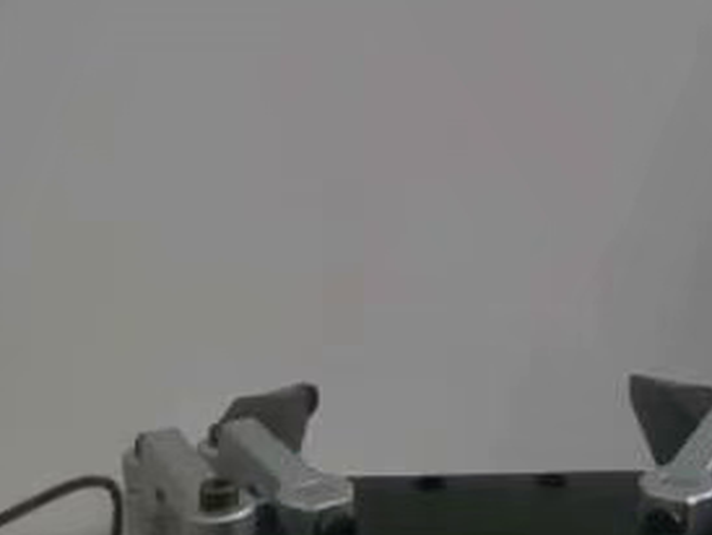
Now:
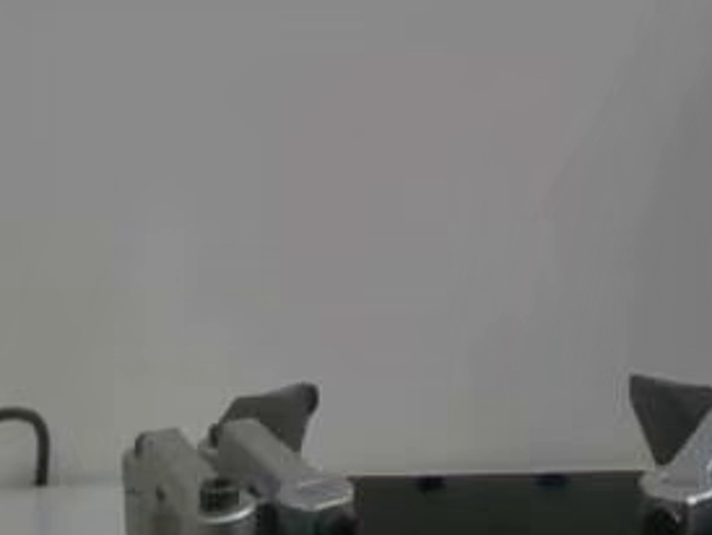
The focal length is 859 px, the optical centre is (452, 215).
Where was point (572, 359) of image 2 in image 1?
[625, 430]
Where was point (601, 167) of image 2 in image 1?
[651, 240]
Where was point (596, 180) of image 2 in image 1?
[646, 253]
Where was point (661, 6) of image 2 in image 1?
[707, 82]
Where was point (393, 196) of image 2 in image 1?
[448, 271]
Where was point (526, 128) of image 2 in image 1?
[575, 204]
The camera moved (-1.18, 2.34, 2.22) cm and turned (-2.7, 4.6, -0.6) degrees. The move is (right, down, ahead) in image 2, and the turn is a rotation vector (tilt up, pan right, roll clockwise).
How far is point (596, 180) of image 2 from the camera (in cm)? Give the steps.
In image 1: (646, 253)
Lens distortion: small
Without the rotation = (646, 253) rotated by (2.7, -4.6, 0.6) degrees = (574, 214)
Disparity in y = 214 - 180 = 34 px
Pixels from centre = 214 - 215 = -1 px
Depth = (focal length × move down - pixels from centre × move ahead) / disparity = (859 × 2.34 - (-1) × 2.22) / 34 = (2010.06 - (-2.22)) / 34 = 2012.28 / 34 = 59.2 cm
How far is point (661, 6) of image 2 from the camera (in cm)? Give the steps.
In image 1: (707, 82)
Lens distortion: small
Without the rotation = (707, 82) rotated by (2.7, -4.6, 0.6) degrees = (637, 46)
Disparity in y = 46 - 6 = 40 px
Pixels from centre = 46 - 215 = -169 px
Depth = (focal length × move down - pixels from centre × move ahead) / disparity = (859 × 2.34 - (-169) × 2.22) / 40 = (2010.06 - (-375.18)) / 40 = 2385.24 / 40 = 59.6 cm
